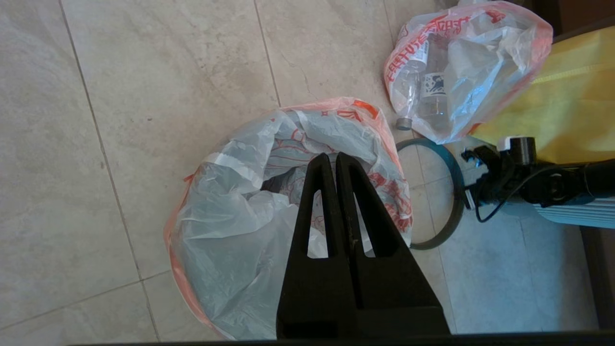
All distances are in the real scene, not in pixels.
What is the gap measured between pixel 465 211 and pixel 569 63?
383mm

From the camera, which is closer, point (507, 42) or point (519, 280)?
point (507, 42)

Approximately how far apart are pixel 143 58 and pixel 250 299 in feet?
1.442

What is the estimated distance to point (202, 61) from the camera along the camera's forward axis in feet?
1.811

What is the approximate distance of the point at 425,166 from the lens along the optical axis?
73.7 centimetres

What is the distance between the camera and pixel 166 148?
0.521 meters

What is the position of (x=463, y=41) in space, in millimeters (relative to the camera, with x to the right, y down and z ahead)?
(287, -247, 568)

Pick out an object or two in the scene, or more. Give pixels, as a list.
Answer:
- bin [272, 184]

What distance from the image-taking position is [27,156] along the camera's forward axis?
1.477 ft

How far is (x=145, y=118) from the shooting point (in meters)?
0.511

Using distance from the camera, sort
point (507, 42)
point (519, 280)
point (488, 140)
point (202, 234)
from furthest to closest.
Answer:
point (519, 280) > point (488, 140) > point (507, 42) > point (202, 234)

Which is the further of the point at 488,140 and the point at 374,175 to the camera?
the point at 488,140

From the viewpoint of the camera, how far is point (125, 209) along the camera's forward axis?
0.495 meters

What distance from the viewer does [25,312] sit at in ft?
1.457

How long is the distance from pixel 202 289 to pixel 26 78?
0.440 metres

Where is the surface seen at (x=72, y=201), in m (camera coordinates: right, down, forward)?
(-0.355, 0.039, 0.469)

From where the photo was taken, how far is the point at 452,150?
2.485 feet

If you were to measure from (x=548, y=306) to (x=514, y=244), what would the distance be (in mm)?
243
